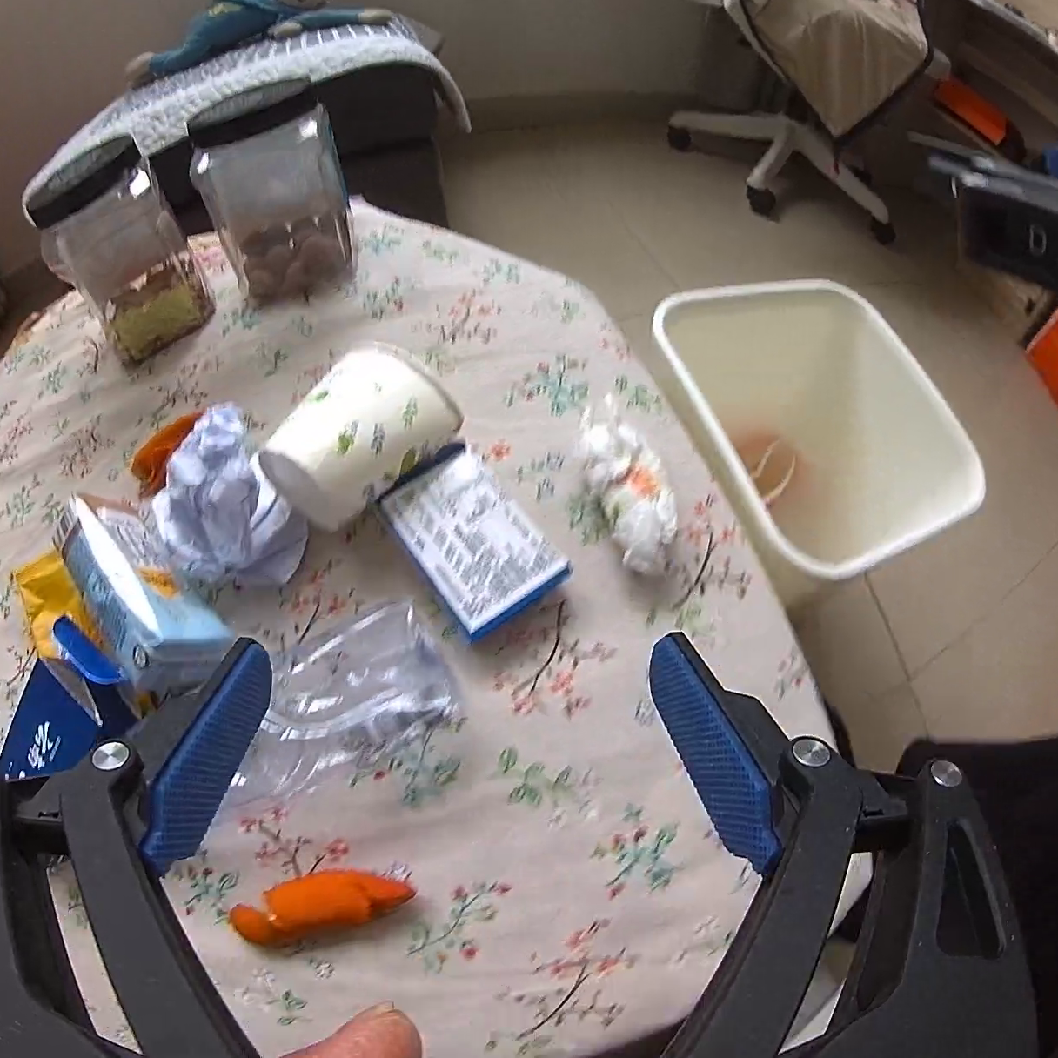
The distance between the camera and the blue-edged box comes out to 9.6 inches.
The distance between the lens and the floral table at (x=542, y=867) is 7.3 inches.
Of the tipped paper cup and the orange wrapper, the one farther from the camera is the tipped paper cup.
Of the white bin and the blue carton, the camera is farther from the white bin.
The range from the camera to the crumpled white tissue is 9.5 inches.
